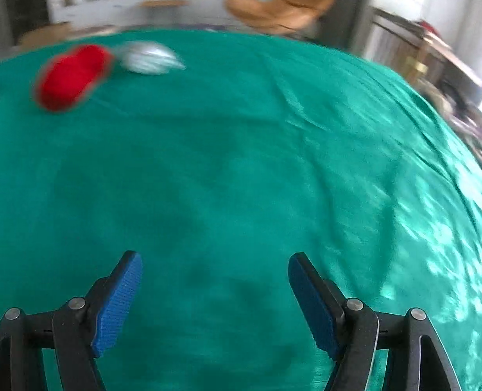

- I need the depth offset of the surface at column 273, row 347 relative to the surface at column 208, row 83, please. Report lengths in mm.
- approximately -141 millimeters
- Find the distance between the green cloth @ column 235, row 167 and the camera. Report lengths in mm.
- approximately 172 millimeters
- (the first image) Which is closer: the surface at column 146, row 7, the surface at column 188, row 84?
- the surface at column 188, row 84
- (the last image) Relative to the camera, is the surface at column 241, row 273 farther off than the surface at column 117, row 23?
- no
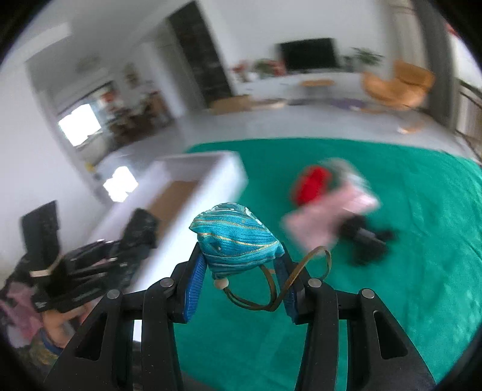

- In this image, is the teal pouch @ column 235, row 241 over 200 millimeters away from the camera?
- no
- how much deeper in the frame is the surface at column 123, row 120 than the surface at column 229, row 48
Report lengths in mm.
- approximately 1540 millimeters
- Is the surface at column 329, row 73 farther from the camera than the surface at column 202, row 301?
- yes
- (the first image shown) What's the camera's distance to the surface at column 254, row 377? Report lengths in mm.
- approximately 93 millimeters
